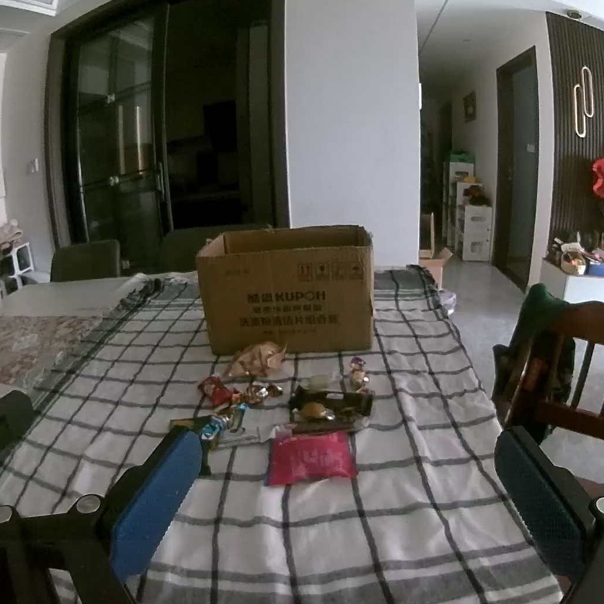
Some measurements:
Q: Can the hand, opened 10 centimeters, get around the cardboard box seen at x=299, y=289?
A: no
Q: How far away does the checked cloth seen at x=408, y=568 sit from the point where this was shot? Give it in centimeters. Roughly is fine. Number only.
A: 21
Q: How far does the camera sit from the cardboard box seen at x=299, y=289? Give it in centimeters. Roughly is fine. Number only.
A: 45
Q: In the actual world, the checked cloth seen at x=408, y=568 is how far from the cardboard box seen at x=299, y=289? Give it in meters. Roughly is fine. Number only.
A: 0.34
